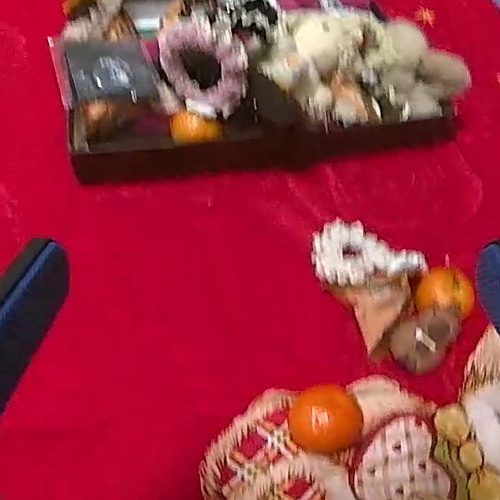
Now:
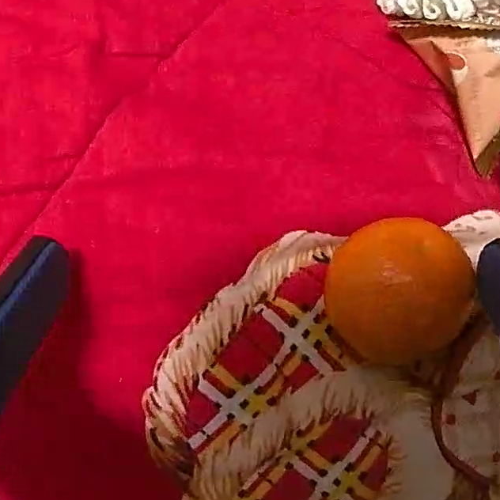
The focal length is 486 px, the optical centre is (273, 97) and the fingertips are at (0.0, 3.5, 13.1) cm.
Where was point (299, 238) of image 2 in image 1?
[273, 392]
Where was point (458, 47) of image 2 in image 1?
[356, 297]
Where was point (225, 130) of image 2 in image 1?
[233, 343]
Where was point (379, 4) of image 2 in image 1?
[315, 273]
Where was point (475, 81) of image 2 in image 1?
[365, 313]
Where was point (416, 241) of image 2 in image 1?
[327, 392]
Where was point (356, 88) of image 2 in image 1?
[302, 319]
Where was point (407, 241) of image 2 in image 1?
[322, 392]
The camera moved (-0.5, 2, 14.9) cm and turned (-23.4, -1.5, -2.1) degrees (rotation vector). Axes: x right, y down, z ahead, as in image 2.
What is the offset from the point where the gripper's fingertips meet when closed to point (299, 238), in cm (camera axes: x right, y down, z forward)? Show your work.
Same point in image 1: (273, 392)
Lens distortion: too large to triangulate
Depth ≈ 12.8 cm
Right of the camera = (x - centre x) * depth / focal length = (299 - 273) * 12.8 / 486 = 0.7 cm
Down from the camera = (y - centre y) * depth / focal length = (238 - 97) * 12.8 / 486 = 3.7 cm
Offset = (right, down, depth) - fingertips = (0.7, 3.7, 12.8) - (0.0, 3.5, 13.1) = (0.7, 0.2, -0.3) cm
Would the fingertips close on that exact spot? yes
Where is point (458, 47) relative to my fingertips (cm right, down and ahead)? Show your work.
Same point in image 1: (356, 297)
Lens distortion: significant, but it mostly cancels in the depth
Corrected for the turn = (356, 297) rotated by (23.4, 1.5, 2.1) degrees = (359, 92)
Shift in x = 359 - 458 = -99 px
Pixels from centre = 359 - 273 = 86 px
Depth = (focal length * move right - pixels from centre * move ahead) / shift = (486 * (-0.5) - 86 * 14.9) / (-99) = (-243 - 1281.4) / (-99) = -1524.4 / (-99) = 15.4 cm
Right of the camera ≈ 6.2 cm
Down from the camera ≈ -1.7 cm
Offset = (right, down, depth) - fingertips = (6.2, -1.7, 15.4) - (0.0, 3.5, 13.1) = (6.2, -5.2, 2.3) cm
Would the fingertips close on that exact spot? no
